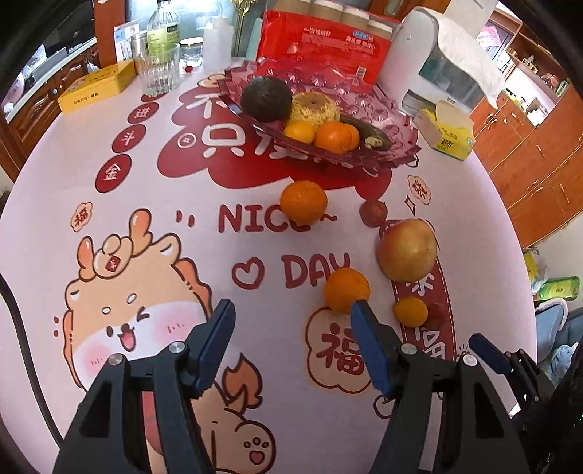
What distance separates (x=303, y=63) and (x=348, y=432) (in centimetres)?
50.9

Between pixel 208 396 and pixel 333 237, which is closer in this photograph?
pixel 208 396

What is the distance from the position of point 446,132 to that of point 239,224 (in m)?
0.455

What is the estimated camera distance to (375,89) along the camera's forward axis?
29.2 cm

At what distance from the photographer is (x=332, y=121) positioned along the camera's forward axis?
9.16 inches

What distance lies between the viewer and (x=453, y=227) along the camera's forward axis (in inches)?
11.38

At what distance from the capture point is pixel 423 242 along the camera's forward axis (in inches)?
7.14

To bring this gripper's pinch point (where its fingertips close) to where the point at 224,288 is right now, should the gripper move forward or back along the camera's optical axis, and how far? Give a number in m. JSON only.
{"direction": "forward", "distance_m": 0.055}

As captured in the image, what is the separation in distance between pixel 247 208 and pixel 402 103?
1.486ft

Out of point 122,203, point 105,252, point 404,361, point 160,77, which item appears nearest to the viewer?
point 404,361

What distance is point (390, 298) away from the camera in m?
0.215

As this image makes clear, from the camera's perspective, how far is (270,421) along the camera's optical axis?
0.146m

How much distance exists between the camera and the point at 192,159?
23.2 centimetres

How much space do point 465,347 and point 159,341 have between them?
1.169ft

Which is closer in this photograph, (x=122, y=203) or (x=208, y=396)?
(x=208, y=396)

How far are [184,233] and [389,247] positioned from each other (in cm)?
19.4

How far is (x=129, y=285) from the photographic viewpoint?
0.164 metres

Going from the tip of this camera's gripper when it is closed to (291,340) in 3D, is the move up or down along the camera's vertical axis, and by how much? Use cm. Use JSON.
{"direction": "down", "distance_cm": 4.4}

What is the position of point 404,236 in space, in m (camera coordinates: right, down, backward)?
(0.103, -0.010, -0.185)

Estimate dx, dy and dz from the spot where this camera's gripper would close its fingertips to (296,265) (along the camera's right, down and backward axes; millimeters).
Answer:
(6, -18, -77)

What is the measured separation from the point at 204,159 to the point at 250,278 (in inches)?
5.95

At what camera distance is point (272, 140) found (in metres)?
0.270

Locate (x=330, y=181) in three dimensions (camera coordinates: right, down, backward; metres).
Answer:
(0.049, -0.080, -0.261)

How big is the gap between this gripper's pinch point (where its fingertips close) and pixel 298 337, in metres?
0.067

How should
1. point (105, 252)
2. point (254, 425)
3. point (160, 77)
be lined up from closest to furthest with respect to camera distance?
point (254, 425) → point (105, 252) → point (160, 77)

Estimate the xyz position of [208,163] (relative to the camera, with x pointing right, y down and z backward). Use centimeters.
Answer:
(-9.4, -9.7, -23.4)
